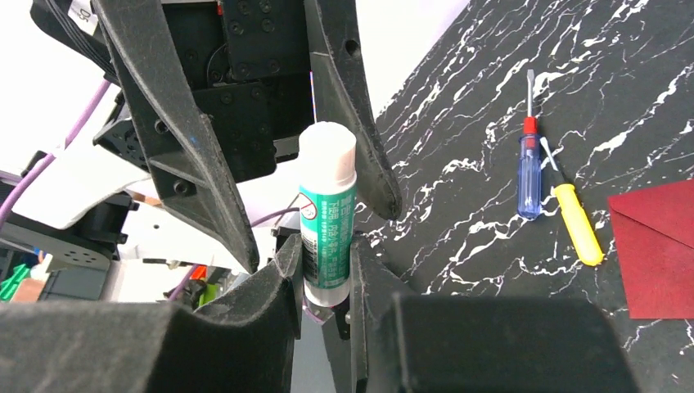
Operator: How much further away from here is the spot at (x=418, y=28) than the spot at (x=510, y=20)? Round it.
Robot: Just about 0.15 metres.
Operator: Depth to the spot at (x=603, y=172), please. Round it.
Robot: It's roughly 0.34 metres from the lens.
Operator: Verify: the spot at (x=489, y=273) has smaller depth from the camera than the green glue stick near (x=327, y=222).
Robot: no
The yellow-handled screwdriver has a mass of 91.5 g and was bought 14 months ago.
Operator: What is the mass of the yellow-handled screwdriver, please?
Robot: 91.5 g
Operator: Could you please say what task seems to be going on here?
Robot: Two robot grippers seem to be handing a small tube from one to the other.
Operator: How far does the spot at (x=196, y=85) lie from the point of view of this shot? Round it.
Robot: The camera is 0.15 metres from the spot at (x=196, y=85).
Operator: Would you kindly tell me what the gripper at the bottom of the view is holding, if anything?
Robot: It is holding a small green and white tube with a white cap, which looks like a glue stick.
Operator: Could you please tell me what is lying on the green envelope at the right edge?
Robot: The envelope is red, with nothing on it.
